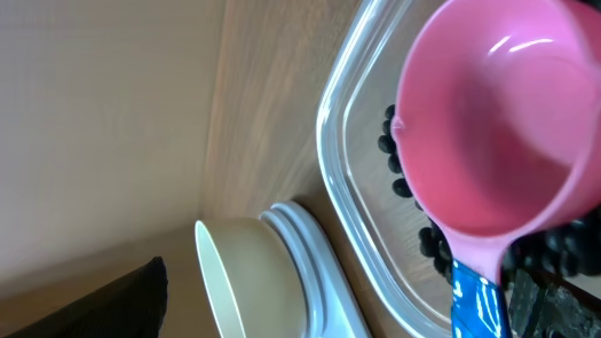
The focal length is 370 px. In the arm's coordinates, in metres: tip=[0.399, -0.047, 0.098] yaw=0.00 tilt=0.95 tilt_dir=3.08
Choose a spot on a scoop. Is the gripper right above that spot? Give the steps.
Scoop: pixel (519, 122)
Going straight down, the gripper lands at: (473, 220)
Error right in the picture: about -0.004 m
Error up in the picture: about 0.029 m
Picture right, in the arm's axes = (cos(yaw), sin(yaw)) = (cos(0.00), sin(0.00)) = (1.000, 0.000)
Picture up, in the arm's axes = (-sin(yaw), cos(yaw)) = (0.000, 1.000)
Move = error right * picture right + error up * picture up = -0.004 * (1.000, 0.000) + 0.029 * (0.000, 1.000) = (-0.004, 0.029) m
Target = tip + move = (0.399, -0.047) + (-0.004, 0.029) = (0.395, -0.018) m
Distance to move = sqrt((-0.004)^2 + 0.029^2) = 0.029 m
Lined up (within 0.02 m)? 0.029 >= 0.02, so no
